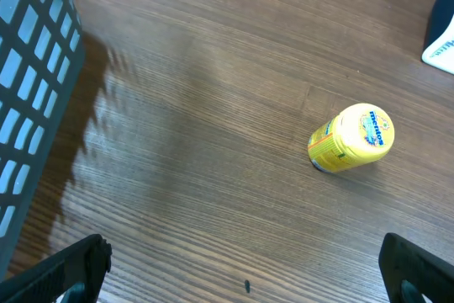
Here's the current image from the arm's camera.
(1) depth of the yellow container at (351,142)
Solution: Approximately 0.248 meters
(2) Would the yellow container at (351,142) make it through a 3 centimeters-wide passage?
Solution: Nope
